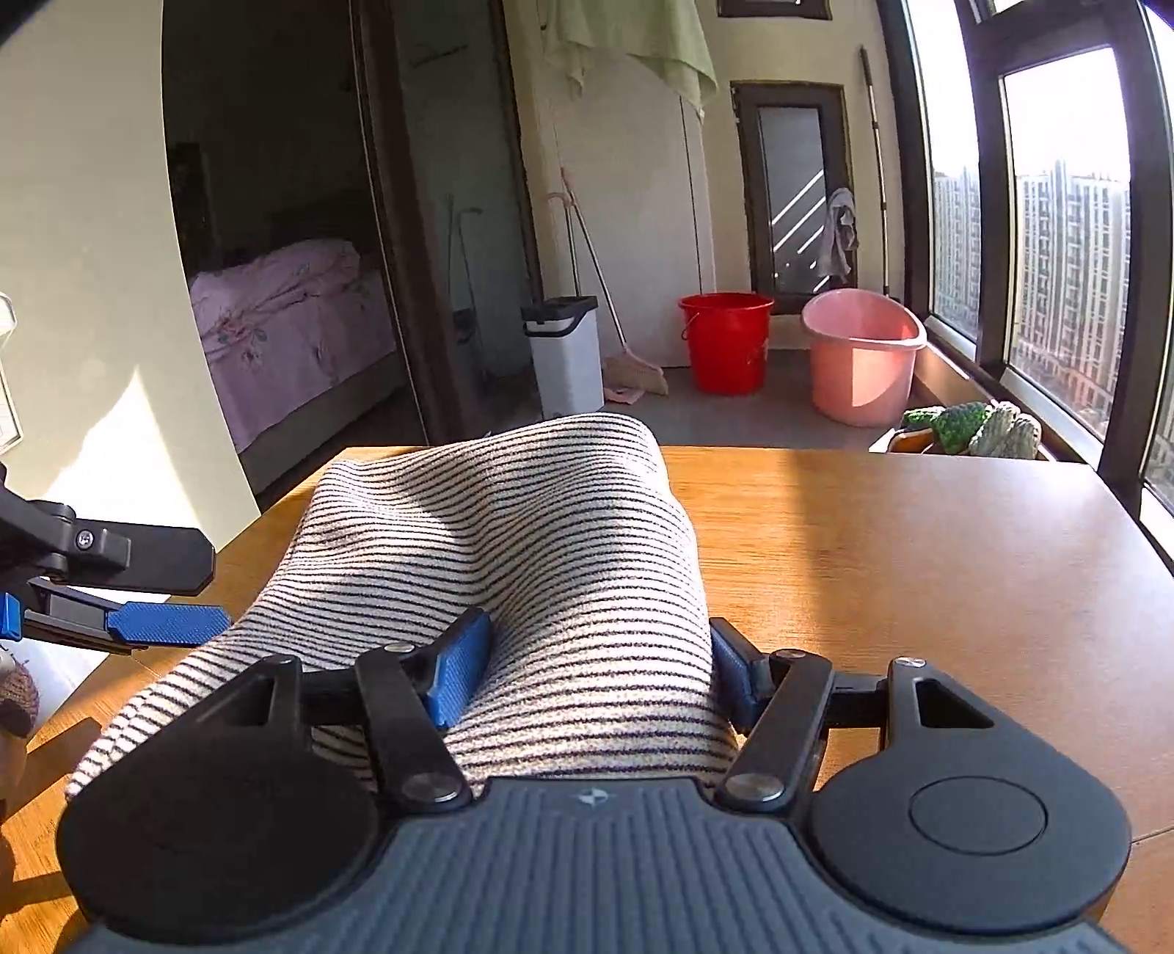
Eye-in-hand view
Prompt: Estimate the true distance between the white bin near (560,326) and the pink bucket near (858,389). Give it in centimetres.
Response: 95cm

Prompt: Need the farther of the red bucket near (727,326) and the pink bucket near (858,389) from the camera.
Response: the red bucket

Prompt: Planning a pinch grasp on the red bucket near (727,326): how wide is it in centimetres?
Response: 29cm

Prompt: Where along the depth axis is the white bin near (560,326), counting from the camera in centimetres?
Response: 166cm

